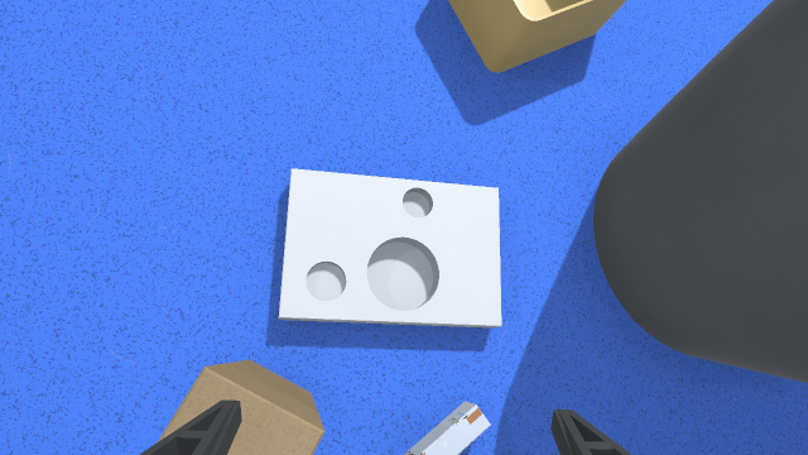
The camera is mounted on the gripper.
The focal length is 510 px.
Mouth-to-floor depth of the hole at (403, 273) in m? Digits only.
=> 0.015
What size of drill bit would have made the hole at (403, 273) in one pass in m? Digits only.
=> 0.046
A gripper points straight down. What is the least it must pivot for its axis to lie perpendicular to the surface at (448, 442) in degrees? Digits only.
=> 0
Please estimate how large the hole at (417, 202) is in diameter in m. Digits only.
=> 0.020
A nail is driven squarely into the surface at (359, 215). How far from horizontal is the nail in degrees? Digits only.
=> 90
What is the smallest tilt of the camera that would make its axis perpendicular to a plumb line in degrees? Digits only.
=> 72
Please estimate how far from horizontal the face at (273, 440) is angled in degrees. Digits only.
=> 0
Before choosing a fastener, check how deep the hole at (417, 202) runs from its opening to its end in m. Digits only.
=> 0.009
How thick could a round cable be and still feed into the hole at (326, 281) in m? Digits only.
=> 0.024
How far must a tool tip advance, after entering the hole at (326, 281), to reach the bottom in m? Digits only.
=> 0.006
